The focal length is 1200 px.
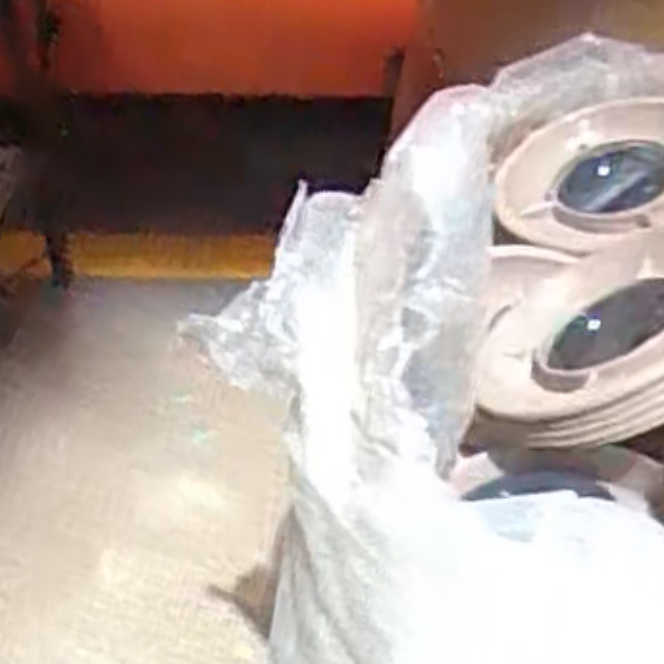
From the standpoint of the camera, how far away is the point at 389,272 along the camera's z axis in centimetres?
54.5

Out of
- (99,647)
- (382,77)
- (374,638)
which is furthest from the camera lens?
(382,77)

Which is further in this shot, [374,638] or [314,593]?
[314,593]

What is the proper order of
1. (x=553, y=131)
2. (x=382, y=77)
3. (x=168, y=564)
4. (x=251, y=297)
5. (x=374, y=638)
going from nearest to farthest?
1. (x=374, y=638)
2. (x=251, y=297)
3. (x=553, y=131)
4. (x=168, y=564)
5. (x=382, y=77)

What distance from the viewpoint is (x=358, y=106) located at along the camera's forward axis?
65.99 inches

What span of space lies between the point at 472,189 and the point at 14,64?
3.416ft

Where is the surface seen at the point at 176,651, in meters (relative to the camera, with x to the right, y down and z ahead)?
(-0.140, 0.287, 1.070)

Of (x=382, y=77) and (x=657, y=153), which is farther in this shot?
(x=382, y=77)

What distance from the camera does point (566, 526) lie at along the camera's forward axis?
372mm

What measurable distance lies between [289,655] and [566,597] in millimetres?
160

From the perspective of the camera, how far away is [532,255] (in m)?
0.637

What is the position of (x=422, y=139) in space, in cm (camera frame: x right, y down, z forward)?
(4.4, -9.6, 61.4)

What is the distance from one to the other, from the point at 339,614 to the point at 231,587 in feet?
2.374

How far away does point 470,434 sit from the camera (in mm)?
546

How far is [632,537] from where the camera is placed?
374 millimetres

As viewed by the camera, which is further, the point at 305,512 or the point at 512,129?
the point at 512,129

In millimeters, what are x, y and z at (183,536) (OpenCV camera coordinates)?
(-151, 209, 1222)

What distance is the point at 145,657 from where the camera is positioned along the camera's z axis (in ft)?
3.494

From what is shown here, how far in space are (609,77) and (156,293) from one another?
820mm

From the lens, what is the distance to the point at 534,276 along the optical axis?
617 mm

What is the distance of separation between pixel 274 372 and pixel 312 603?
0.461 feet

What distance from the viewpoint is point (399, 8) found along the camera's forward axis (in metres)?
1.449

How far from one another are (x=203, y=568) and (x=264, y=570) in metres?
0.062
